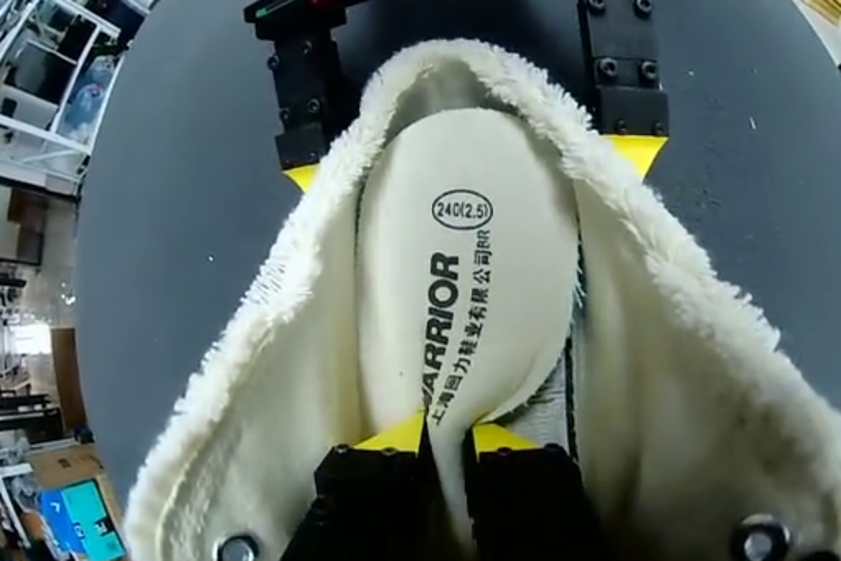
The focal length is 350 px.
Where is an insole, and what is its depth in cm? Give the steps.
Pixel: (469, 216)
Edge pixels: (360, 324), (569, 324)
Size in pixels = 569 - 360 = 209 px
True size ≈ 5.9 cm
Distance from the camera = focal length * true size / size in pixels = 350 * 5.9 / 209 = 9.9 cm
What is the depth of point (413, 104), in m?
0.093
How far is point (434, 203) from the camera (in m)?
0.095
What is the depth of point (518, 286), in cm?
9.1
